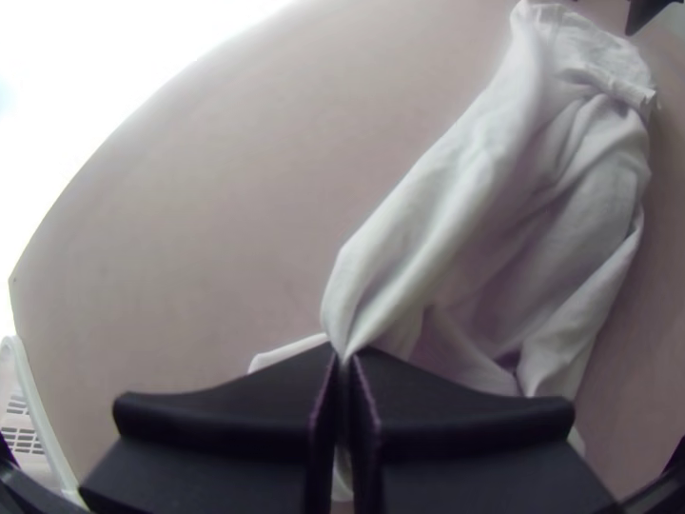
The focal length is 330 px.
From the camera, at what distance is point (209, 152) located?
0.874 ft

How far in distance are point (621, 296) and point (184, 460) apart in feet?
0.826

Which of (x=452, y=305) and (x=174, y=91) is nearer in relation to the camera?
(x=452, y=305)

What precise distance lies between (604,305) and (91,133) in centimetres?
66.2

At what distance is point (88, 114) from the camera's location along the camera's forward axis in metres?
0.370

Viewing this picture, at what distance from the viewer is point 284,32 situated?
0.332 m

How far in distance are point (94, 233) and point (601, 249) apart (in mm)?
422

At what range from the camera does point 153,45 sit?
38.2cm

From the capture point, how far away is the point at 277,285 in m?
0.208

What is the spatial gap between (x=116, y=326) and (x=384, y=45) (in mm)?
367

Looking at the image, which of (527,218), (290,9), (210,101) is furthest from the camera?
(290,9)

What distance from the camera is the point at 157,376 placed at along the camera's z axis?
197mm

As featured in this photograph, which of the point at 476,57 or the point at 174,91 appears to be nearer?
the point at 476,57

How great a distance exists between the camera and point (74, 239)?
0.870 ft

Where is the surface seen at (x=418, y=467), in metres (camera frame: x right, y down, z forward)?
(0.010, 0.029, 0.037)

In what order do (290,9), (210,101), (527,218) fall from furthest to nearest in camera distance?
1. (290,9)
2. (210,101)
3. (527,218)

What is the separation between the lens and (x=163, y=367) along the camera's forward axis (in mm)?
199

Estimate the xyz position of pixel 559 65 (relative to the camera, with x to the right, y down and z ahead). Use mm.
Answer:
(184, -163, 197)

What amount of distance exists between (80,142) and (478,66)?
0.576 metres

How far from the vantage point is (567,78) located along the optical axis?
0.623 ft

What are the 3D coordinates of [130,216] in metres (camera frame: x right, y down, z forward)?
(-0.196, -0.038, 0.257)

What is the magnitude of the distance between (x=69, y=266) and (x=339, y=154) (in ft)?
0.958
